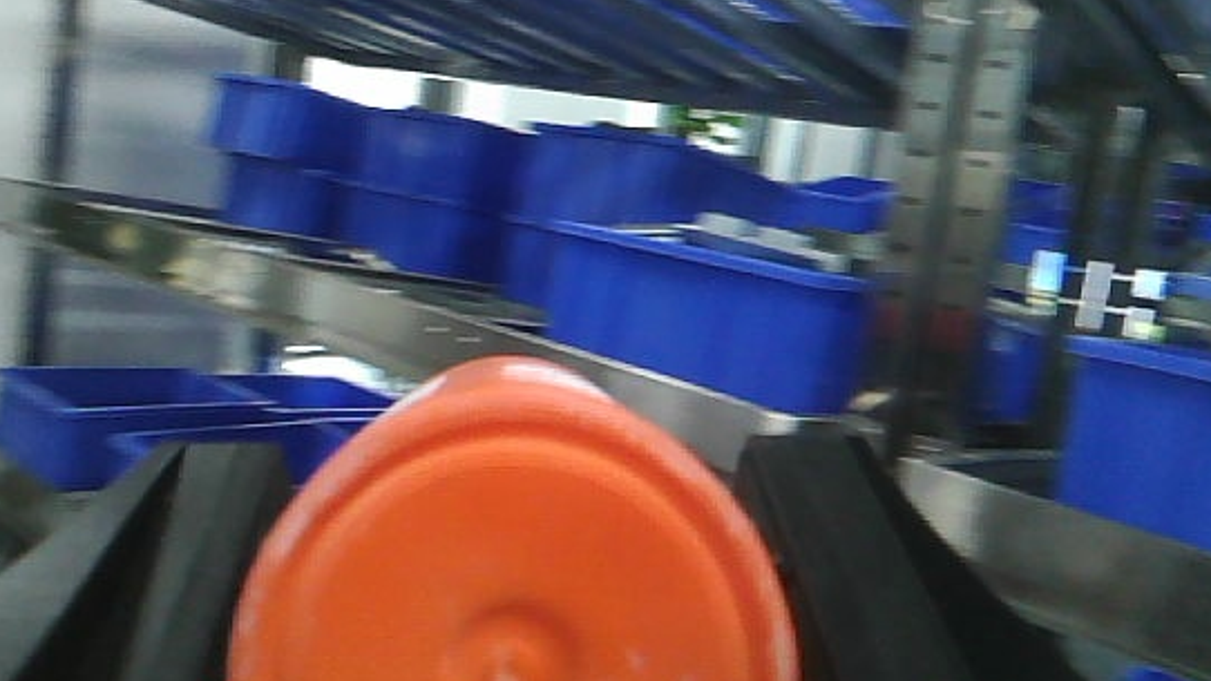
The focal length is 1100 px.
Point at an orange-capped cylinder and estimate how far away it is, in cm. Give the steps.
Position in the image: (510, 590)
Endpoints: (253, 569), (771, 569)
Size in the image = 771 − 253 = 518 px
Real size ≈ 4.2 cm
Distance from the camera = focal length × real size / size in the image = 1100 × 4.2 / 518 = 8.9 cm
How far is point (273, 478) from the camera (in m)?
0.109
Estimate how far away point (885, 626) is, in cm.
8.5
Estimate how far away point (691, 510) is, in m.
0.089
